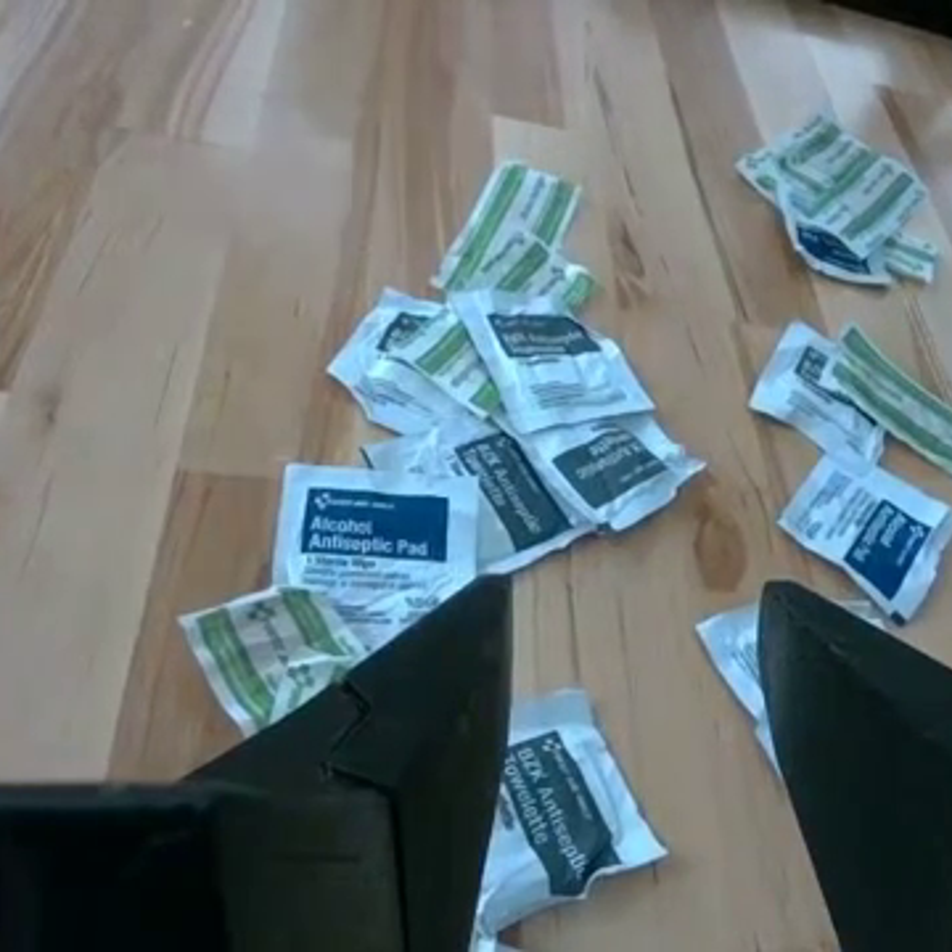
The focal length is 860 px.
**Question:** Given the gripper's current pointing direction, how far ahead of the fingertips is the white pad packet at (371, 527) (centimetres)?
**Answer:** around 11.2 cm

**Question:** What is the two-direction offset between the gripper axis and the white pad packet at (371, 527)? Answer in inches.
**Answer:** left by 2.5 in, then down by 1.3 in

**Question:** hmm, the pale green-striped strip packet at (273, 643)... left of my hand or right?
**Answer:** left

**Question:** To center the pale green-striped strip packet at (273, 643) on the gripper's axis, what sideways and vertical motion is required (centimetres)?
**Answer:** left by 7.6 cm, then down by 4.4 cm

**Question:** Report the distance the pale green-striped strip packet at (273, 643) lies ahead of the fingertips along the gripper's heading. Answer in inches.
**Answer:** around 2.8 in

